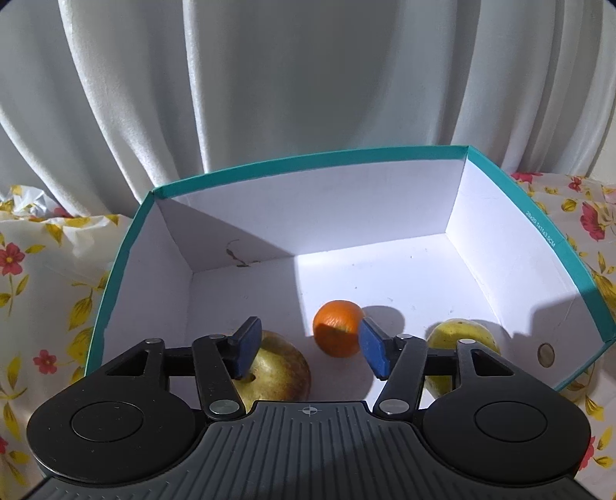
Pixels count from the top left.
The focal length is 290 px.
lens-to-spot at pixel (219, 156) distance	30 centimeters.
more distant of the spot at pixel (220, 374) / the spot at pixel (339, 114)	The spot at pixel (339, 114).
line length the spot at pixel (385, 40) to the spot at pixel (219, 156)	23 centimeters.
